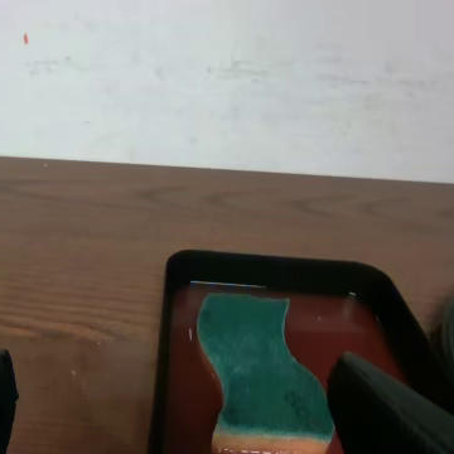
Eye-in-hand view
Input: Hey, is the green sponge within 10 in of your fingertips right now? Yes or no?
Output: yes
